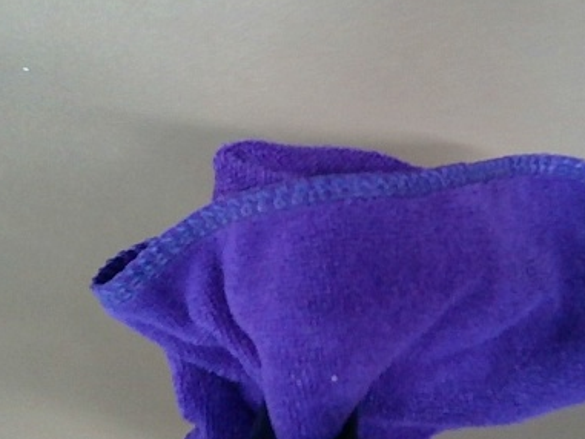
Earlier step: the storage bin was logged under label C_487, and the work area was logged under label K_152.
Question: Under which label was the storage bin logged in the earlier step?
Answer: C_487

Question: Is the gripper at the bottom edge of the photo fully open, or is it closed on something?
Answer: Closed on something

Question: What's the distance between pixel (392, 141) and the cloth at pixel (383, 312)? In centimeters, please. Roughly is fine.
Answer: approximately 11 centimetres

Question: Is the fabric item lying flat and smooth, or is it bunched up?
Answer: Bunched up

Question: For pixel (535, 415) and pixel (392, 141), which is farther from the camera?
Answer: pixel (392, 141)

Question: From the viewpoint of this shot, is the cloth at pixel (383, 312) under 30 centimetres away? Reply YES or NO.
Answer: YES

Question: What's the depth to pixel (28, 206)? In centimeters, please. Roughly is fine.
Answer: approximately 24 centimetres

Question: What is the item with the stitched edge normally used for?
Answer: It is normally used for wiping, cleaning or drying surfaces.

